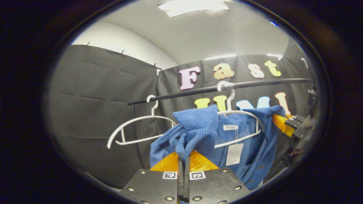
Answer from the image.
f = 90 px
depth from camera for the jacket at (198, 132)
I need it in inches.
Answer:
4.9 inches.
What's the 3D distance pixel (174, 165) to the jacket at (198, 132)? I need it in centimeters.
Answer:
6.3 centimeters.
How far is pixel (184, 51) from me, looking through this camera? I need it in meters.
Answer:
2.191 meters.
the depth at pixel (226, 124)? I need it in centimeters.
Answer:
20.3 centimeters.
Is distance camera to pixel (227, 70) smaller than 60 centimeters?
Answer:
Nope.
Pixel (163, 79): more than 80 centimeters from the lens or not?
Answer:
Yep.
